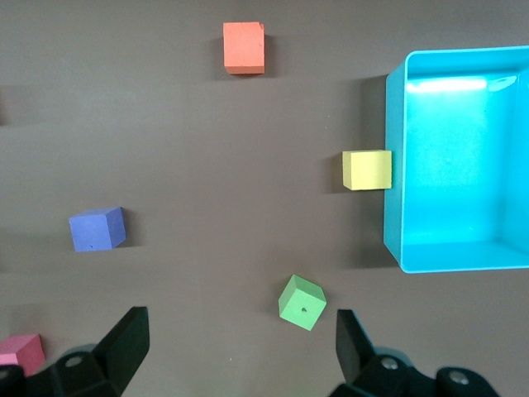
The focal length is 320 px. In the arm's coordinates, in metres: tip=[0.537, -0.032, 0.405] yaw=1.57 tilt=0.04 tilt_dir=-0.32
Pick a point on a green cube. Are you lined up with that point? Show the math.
Green cube: at (302, 302)
Where the gripper would land: (260, 198)
Gap right in the picture ≈ 0.068 m
Gap up in the picture ≈ -0.171 m
Picture right, in the arm's axes = (cos(yaw), sin(yaw)) = (cos(1.57), sin(1.57)) = (0.001, 1.000)
Picture up, in the arm's axes = (-sin(yaw), cos(yaw)) = (-1.000, 0.001)
Move = gap right × picture right + gap up × picture up = 0.068 × (0.001, 1.000) + (-0.171) × (-1.000, 0.001) = (0.171, 0.068) m
Goal = tip + move = (0.537, -0.032) + (0.171, 0.068) = (0.708, 0.036) m
Distance to move = √(0.171² + 0.068²) = 0.184 m
Lined up (within 0.02 m)? 0.184 ≥ 0.02, so no
